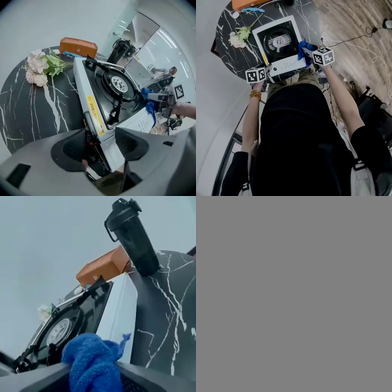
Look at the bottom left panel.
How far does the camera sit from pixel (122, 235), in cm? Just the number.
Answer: 28.6
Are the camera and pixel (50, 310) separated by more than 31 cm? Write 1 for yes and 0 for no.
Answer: 1
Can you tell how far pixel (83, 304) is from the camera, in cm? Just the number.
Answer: 22.9
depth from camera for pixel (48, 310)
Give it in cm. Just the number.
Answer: 43.8
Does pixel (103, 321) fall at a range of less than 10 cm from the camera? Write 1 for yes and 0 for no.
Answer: 0
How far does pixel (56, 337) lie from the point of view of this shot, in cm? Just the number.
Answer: 20.6
